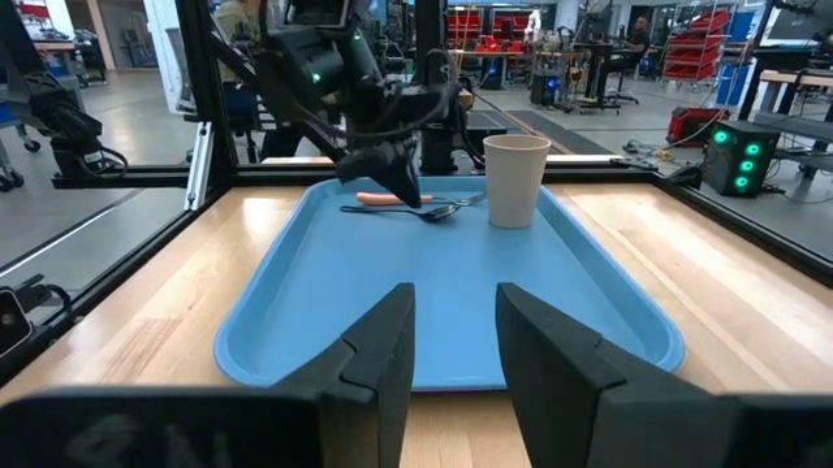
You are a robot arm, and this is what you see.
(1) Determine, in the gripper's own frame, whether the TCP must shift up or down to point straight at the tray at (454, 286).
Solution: down
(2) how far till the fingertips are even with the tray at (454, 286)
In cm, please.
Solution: approximately 27.2 cm
